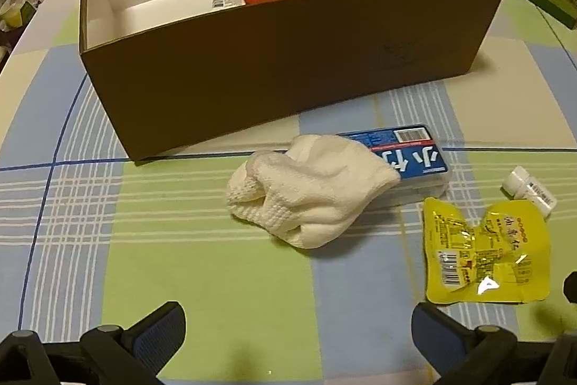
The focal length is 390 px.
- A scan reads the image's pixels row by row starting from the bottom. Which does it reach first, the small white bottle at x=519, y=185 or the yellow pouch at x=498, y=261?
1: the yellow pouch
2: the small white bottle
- 1: the yellow pouch
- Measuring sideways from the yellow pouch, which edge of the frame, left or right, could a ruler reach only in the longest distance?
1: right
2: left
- 2: left
